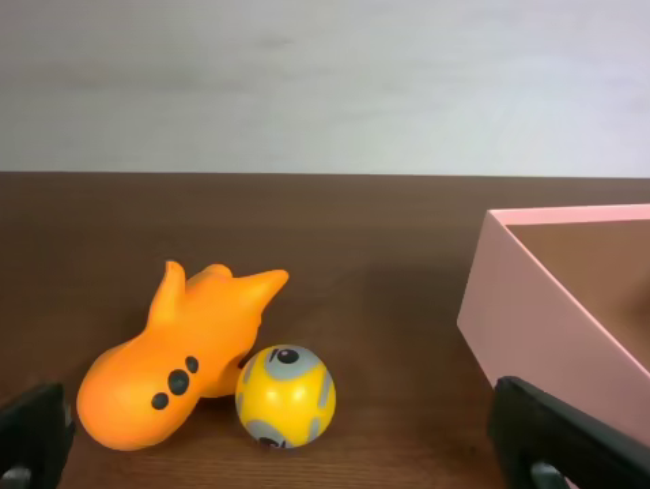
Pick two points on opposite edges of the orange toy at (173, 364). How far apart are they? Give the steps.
Real span ≈ 12.8 cm
Opposite edges: (112, 447), (237, 278)
Span in the image = sqrt((237 - 112)^2 + (447 - 278)^2) = 210 px
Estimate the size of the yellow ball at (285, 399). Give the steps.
Real span ≈ 5.5 cm
Opposite edges: (285, 345), (285, 447)
Span in the image = 447 - 345 = 102 px
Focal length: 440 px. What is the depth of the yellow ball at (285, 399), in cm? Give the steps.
Distance = focal length * real span / span in the image = 440 * 5.5 / 102 = 23.7 cm
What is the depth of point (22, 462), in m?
0.079
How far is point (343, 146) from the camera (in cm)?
59.7
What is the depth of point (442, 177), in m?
0.604
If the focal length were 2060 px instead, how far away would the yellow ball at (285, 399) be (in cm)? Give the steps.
Distance = focal length * real span / span in the image = 2060 * 5.5 / 102 = 111.1 cm
